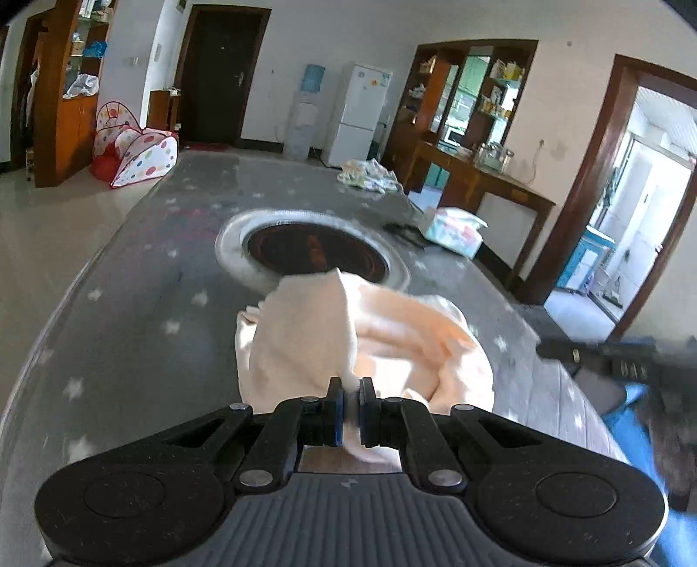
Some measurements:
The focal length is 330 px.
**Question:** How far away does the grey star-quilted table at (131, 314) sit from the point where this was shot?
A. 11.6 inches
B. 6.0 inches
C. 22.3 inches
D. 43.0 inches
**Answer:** A. 11.6 inches

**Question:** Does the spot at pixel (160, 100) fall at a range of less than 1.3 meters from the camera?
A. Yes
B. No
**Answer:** B. No

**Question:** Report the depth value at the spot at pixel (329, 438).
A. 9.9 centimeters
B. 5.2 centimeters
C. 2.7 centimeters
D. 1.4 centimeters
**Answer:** A. 9.9 centimeters

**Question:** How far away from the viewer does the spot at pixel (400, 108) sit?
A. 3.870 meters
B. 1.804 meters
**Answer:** A. 3.870 meters

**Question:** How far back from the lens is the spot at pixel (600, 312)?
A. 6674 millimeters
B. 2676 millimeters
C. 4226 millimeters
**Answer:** B. 2676 millimeters

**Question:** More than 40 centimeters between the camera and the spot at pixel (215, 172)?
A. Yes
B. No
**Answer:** A. Yes

